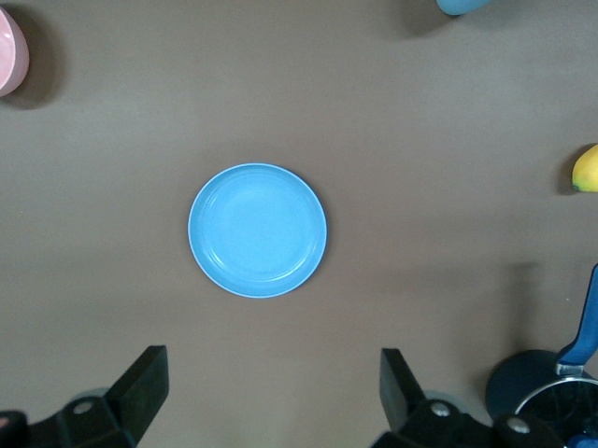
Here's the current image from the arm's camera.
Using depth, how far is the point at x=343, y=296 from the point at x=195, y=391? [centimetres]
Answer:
Roughly 29.7 cm in a straight line.
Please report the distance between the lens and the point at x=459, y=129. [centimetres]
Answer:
About 51.2 cm.
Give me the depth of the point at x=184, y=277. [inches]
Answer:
It's 22.2 in away.
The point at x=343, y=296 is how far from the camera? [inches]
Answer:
Somewhere near 22.2 in.
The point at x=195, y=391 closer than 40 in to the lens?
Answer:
yes
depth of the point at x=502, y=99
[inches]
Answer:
About 19.8 in from the camera.
